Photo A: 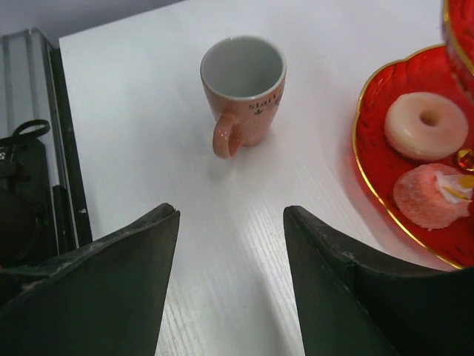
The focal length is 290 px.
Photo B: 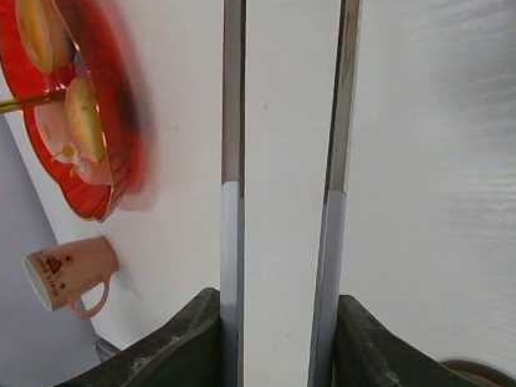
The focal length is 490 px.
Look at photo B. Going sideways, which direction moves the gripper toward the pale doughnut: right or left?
left
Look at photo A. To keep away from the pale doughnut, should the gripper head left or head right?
left
